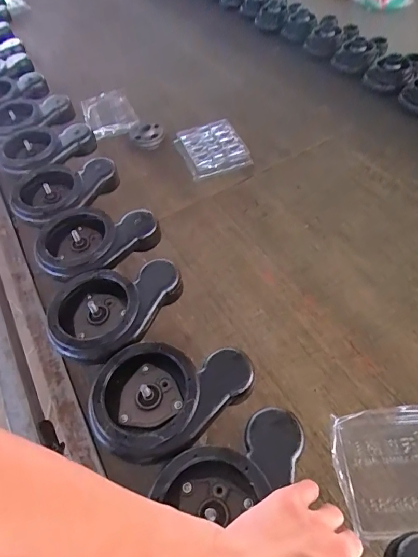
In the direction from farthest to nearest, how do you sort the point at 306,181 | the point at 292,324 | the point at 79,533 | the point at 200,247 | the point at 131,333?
the point at 306,181
the point at 200,247
the point at 292,324
the point at 131,333
the point at 79,533

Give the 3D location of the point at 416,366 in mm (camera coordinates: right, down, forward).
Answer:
(310, 132, 572)

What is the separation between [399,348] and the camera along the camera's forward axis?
1.939ft

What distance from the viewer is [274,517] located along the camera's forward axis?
26.4 cm

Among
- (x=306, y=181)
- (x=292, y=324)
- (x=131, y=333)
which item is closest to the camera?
(x=131, y=333)

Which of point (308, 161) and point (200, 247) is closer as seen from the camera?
point (200, 247)

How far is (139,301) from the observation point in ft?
1.51

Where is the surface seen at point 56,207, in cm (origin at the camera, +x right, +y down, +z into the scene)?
(-22.8, -10.6, 57.1)

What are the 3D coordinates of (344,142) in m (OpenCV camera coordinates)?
(0.332, -0.333, 0.939)

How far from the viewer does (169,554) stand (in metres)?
0.22

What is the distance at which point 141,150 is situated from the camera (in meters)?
0.97

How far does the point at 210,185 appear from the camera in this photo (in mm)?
856

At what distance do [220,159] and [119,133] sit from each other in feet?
0.97

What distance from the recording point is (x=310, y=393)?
566mm

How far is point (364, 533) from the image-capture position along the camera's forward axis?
45.2 cm

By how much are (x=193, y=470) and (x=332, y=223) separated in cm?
56.2

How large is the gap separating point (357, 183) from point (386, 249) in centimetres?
19.1

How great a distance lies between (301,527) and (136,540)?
116 millimetres

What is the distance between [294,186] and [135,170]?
0.39 meters

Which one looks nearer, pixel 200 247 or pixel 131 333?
pixel 131 333

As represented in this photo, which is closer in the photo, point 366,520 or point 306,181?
point 366,520

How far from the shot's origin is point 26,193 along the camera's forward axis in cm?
64.1

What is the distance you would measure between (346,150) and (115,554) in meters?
0.93
